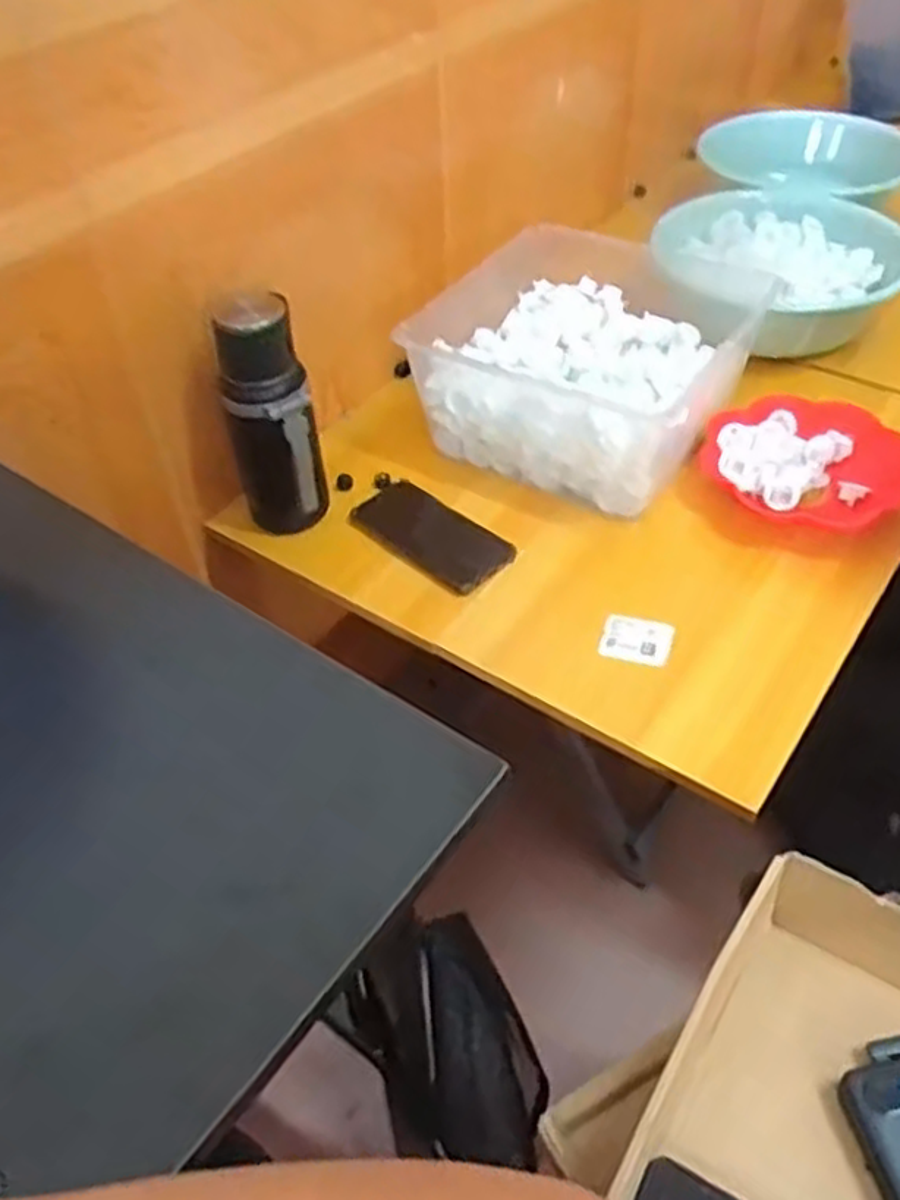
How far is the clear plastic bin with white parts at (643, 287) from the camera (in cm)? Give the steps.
Edges: (426, 304), (719, 409)
Actual size: about 34.0 cm
Apparent size = sqrt((719 - 426)^2 + (409 - 304)^2) = 311 px
Focal length: about 930 px
Depth = focal length * actual size / apparent size = 930 * 34.0 / 311 = 101.7 cm
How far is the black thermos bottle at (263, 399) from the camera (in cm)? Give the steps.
Edges: (243, 294), (295, 534)
Actual size: about 22.9 cm
Apparent size = sqrt((295 - 243)^2 + (534 - 294)^2) = 246 px
Depth = focal length * actual size / apparent size = 930 * 22.9 / 246 = 86.6 cm
